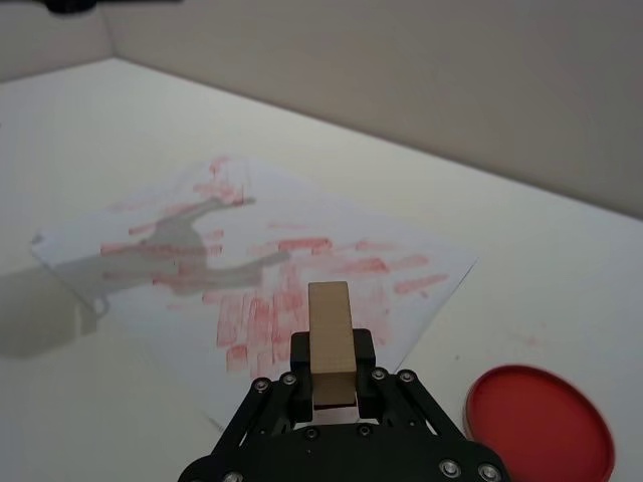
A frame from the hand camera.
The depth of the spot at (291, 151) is 42 cm.
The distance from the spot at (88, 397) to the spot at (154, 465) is 6 cm.
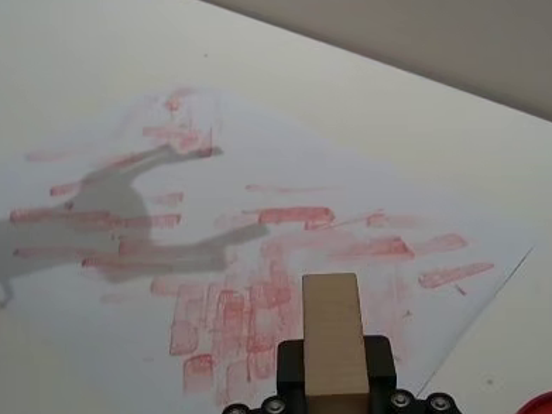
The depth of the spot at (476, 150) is 35 cm.
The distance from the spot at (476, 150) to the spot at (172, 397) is 24 cm.
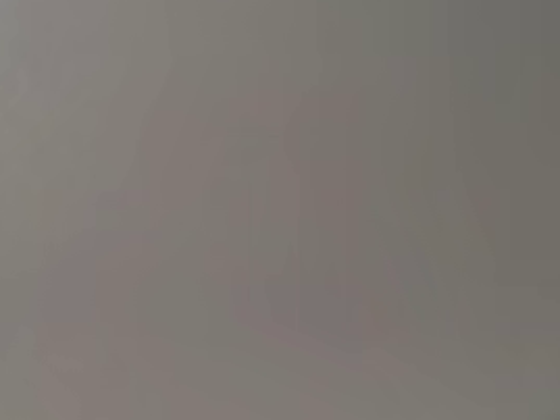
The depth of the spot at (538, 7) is 50 cm.
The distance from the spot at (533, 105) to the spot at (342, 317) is 18 cm.
